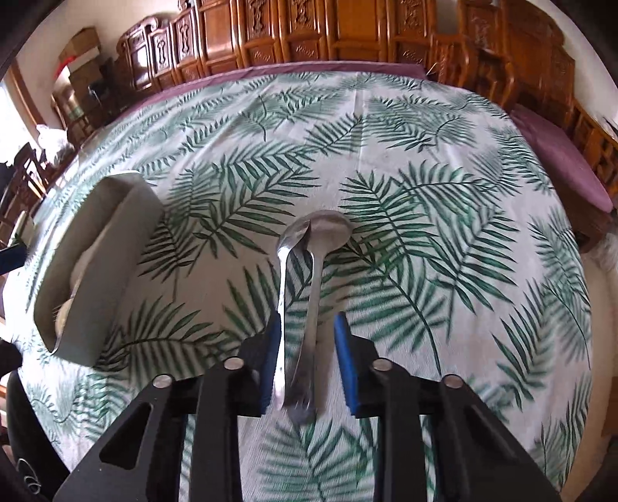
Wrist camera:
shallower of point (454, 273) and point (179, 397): Point (179, 397).
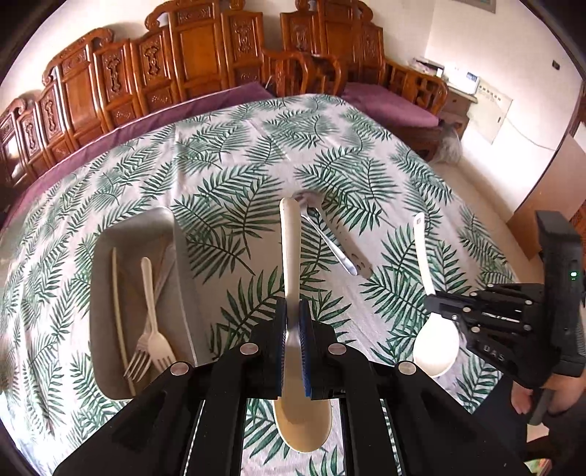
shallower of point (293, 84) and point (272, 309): Point (272, 309).
